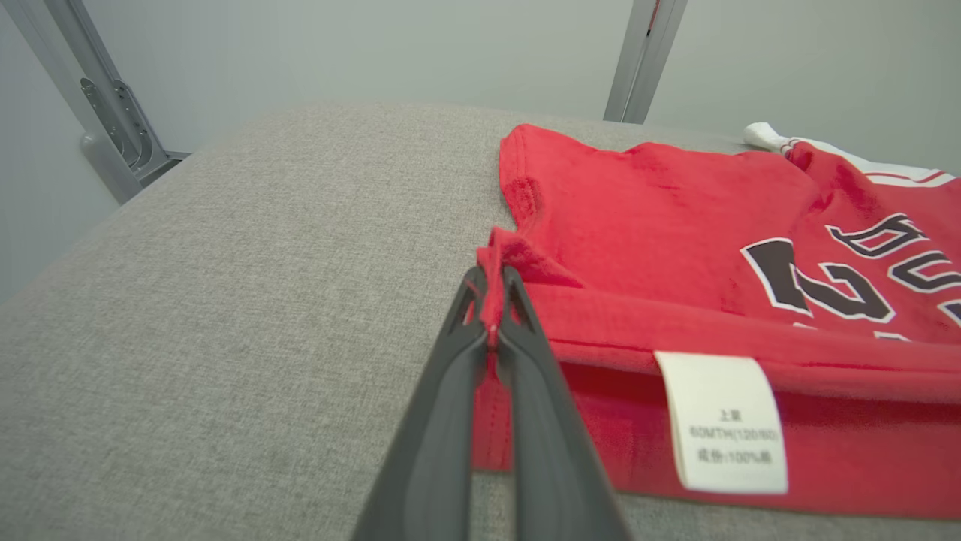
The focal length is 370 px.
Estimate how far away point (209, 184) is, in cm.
25.4
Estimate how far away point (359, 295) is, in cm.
17.7
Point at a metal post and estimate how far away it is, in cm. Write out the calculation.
Pixel: (646, 59)
Opposite edges: (621, 51), (664, 66)
Size in the image = √((664 - 621)² + (66 - 51)²) = 46 px
Actual size ≈ 7.3 cm
Depth = focal length × actual size / size in the image = 370 × 7.3 / 46 = 58.7 cm
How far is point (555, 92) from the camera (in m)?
0.64
